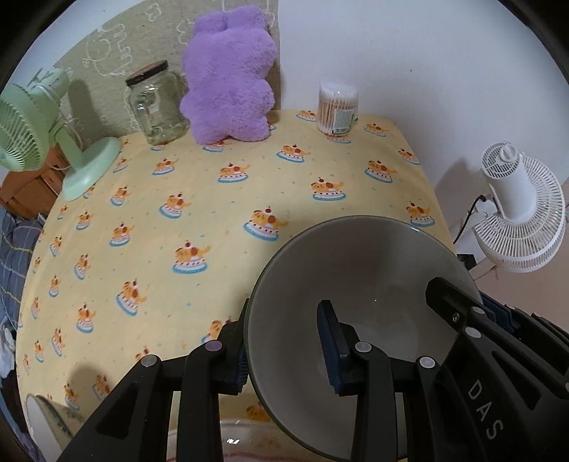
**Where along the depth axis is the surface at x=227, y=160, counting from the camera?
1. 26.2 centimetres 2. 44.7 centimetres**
1. 26.2 centimetres

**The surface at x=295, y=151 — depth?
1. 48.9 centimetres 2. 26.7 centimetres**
2. 26.7 centimetres

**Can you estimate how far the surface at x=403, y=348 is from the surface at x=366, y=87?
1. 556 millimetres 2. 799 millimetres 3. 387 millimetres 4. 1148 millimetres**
3. 387 millimetres

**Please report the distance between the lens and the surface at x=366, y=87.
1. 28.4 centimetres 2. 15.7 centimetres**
1. 28.4 centimetres

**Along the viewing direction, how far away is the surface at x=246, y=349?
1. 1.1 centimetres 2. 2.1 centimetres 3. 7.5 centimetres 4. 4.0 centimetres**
3. 7.5 centimetres

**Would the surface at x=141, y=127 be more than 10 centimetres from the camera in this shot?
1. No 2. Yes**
2. Yes

